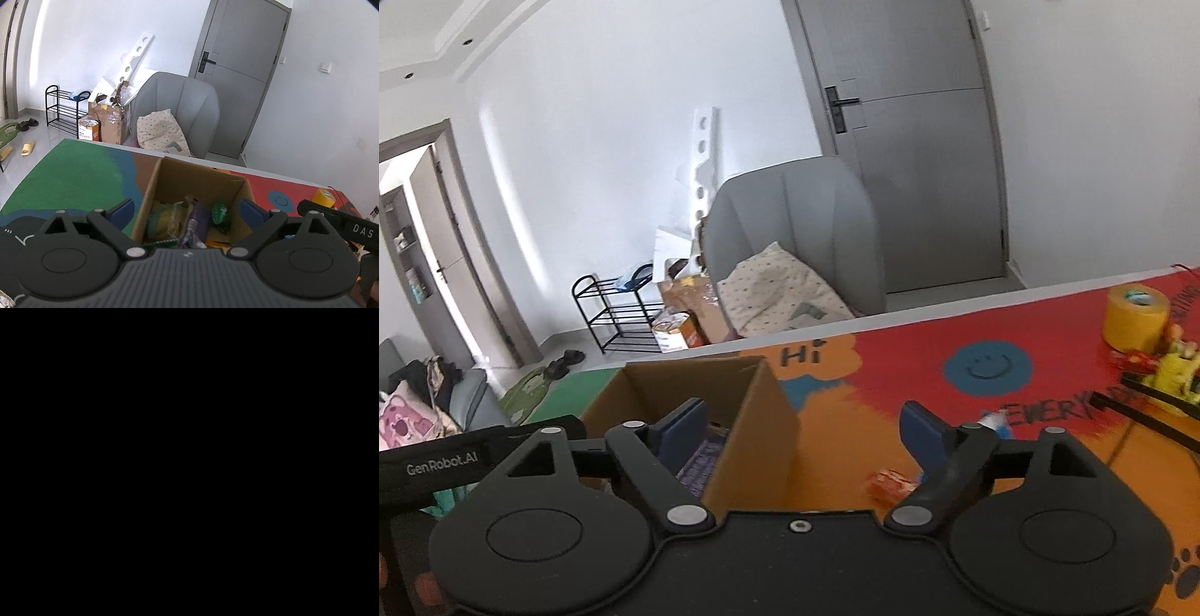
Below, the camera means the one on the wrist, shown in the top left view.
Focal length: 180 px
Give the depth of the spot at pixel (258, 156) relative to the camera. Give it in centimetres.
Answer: About 171.5 cm
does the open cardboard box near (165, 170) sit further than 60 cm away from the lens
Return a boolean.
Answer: False
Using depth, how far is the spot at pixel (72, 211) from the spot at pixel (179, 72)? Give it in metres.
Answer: About 1.720 m
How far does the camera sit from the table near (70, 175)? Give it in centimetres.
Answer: About 32.1 cm
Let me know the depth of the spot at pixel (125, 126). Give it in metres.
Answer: About 1.704 m
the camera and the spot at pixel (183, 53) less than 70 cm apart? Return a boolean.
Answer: False
